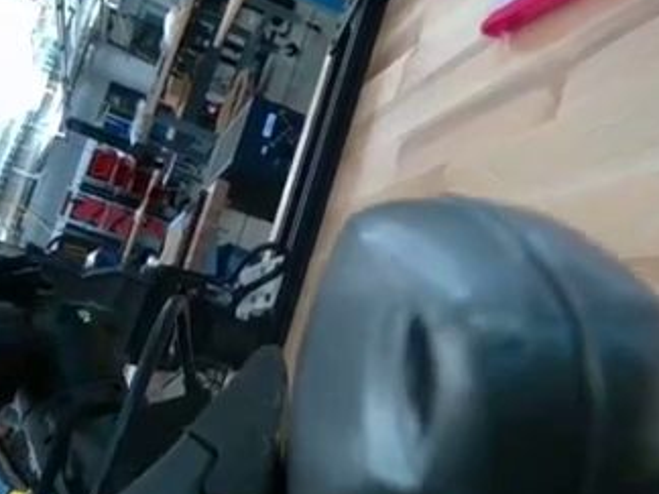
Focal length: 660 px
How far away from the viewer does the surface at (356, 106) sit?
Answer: The surface at (356, 106) sits about 64.9 cm away.
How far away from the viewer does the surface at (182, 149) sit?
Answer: The surface at (182, 149) sits about 376.0 cm away.
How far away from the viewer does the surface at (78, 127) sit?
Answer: The surface at (78, 127) sits about 416.8 cm away.
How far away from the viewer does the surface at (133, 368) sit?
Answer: The surface at (133, 368) sits about 34.6 cm away.
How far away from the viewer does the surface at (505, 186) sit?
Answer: The surface at (505, 186) sits about 34.2 cm away.
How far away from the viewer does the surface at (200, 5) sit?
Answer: The surface at (200, 5) sits about 349.0 cm away.
